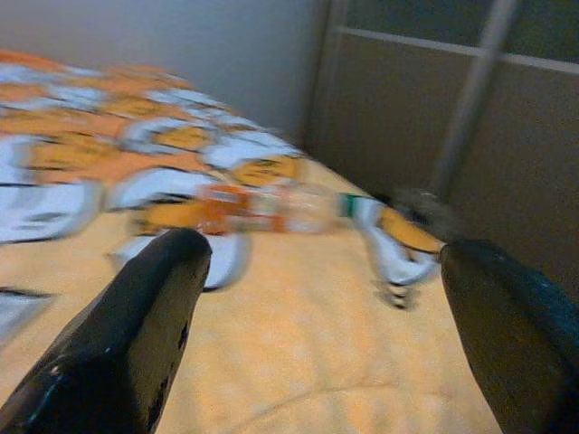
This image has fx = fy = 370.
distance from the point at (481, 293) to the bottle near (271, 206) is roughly 32.0 centimetres
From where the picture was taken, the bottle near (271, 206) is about 39.5 centimetres away.
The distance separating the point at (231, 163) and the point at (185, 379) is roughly 37.3 centimetres.
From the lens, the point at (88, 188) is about 42.9 centimetres away.
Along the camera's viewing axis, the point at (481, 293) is 8.3 centimetres out.
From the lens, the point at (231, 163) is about 55.6 centimetres away.
